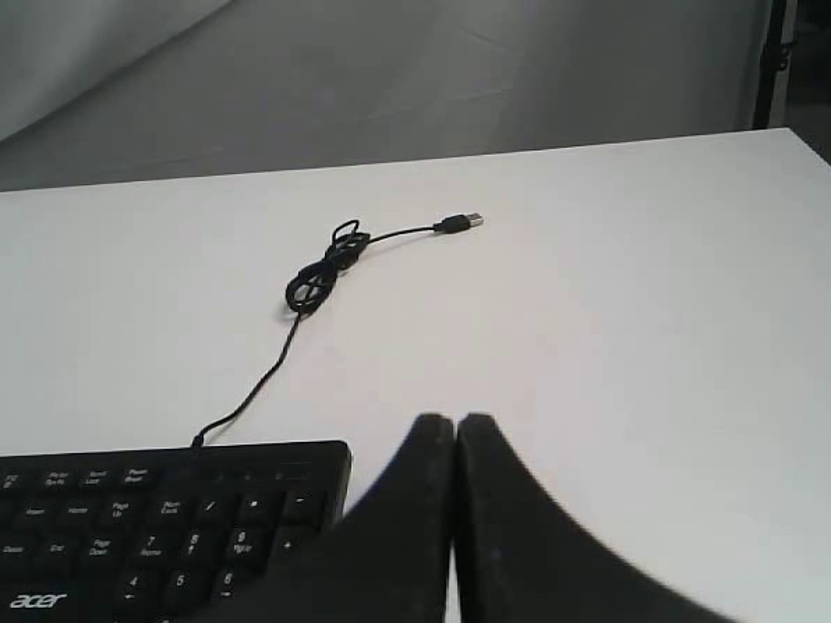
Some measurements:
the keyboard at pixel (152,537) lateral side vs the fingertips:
Left.
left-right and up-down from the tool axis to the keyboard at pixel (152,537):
0.120 m left and 0.115 m down.
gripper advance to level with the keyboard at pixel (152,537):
0.134 m.
